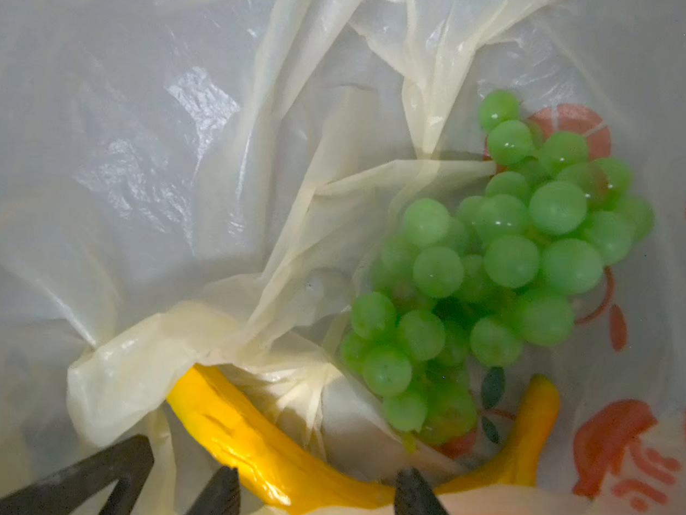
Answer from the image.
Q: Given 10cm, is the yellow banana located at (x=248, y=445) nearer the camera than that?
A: no
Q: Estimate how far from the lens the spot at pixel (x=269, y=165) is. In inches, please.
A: The spot at pixel (x=269, y=165) lies at roughly 7.5in from the camera.
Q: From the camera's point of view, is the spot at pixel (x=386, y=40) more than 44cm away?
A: no
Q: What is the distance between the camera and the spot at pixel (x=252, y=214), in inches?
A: From the lens, the spot at pixel (x=252, y=214) is about 7.6in away.
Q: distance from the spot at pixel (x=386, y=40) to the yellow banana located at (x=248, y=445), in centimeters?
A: The vector from the spot at pixel (x=386, y=40) to the yellow banana located at (x=248, y=445) has a length of 18.2cm.
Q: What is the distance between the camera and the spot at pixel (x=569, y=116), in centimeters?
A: Relative to the camera, the spot at pixel (x=569, y=116) sits at a depth of 18.6cm.
